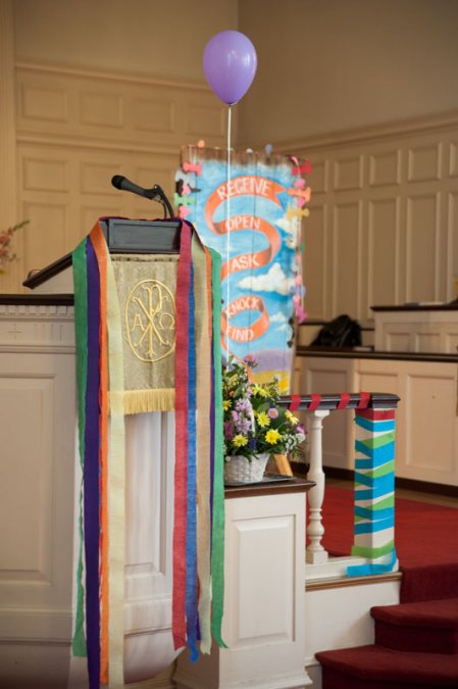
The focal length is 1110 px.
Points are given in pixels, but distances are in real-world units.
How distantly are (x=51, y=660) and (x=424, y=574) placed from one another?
1924 mm

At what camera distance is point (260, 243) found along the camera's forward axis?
5773 mm

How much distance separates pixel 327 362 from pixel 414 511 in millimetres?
1841

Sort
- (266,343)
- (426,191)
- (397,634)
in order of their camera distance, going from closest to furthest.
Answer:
1. (397,634)
2. (266,343)
3. (426,191)

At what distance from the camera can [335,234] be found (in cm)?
951

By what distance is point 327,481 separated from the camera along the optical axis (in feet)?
24.5

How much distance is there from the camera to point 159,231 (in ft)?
11.4

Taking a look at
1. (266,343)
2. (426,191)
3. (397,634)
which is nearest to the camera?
(397,634)

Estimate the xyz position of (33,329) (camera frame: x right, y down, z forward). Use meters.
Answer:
(-0.61, -0.05, 3.49)

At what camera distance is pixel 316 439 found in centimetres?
455

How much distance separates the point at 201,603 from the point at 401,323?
168 inches

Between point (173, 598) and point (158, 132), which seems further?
point (158, 132)

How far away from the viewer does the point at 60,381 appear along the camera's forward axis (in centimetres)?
348

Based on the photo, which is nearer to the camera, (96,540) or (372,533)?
(96,540)

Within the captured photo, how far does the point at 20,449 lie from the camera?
352cm

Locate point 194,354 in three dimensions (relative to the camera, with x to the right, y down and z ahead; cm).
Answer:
(-11, 3, 354)

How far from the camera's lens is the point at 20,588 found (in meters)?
3.50

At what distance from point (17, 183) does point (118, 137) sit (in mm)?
1004

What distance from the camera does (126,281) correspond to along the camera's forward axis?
3422 mm

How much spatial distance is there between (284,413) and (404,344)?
3.37 m

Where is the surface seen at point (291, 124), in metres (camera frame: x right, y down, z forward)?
(0.56, -1.97, 9.95)

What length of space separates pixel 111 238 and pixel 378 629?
2208 millimetres

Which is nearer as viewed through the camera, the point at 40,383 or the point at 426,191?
the point at 40,383
